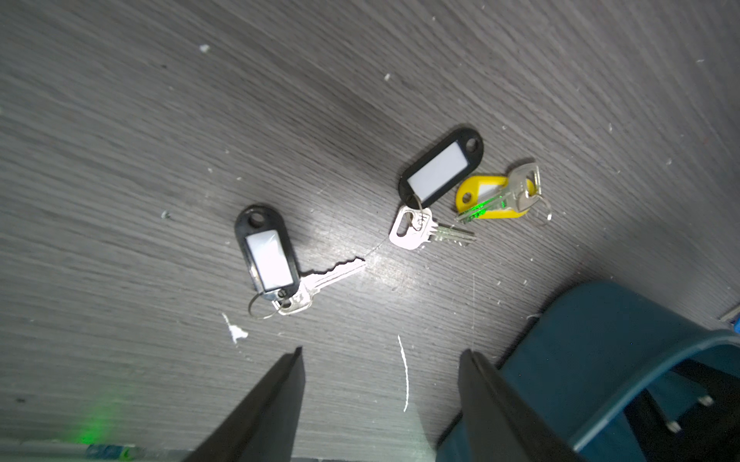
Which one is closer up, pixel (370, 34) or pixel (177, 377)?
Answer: Pixel (370, 34).
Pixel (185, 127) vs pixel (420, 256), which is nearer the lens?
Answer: Pixel (185, 127).
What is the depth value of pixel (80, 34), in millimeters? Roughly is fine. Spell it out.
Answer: Eighty-five millimetres.
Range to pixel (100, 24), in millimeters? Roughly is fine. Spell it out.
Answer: Eighty-five millimetres.
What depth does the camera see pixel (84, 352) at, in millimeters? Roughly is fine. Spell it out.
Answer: One hundred twenty-eight millimetres.
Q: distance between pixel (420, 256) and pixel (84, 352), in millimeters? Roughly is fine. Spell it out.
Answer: One hundred seventy-eight millimetres.
